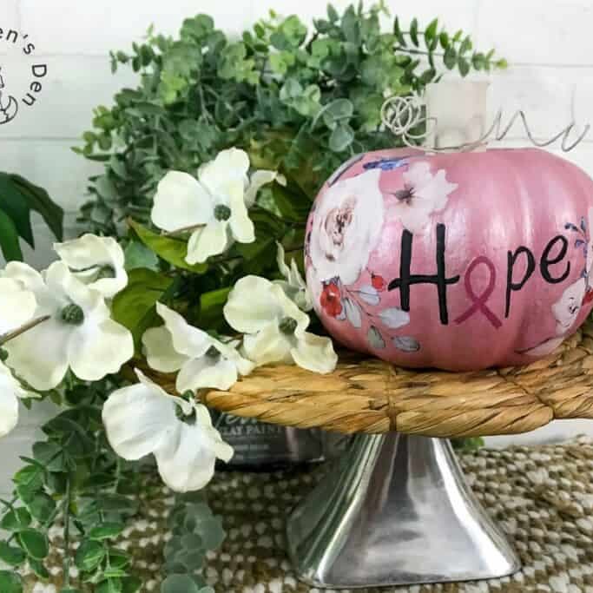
Q1. Is the painted pumpkin at (457, 255) nearer the camera than the curly wire tendril at (414, 118), or is it the reverse?
A1. The painted pumpkin is the nearer one.

Q2. wondering how long the curly wire tendril at (414, 118) is
[mm]
A2. Around 141 millimeters long.

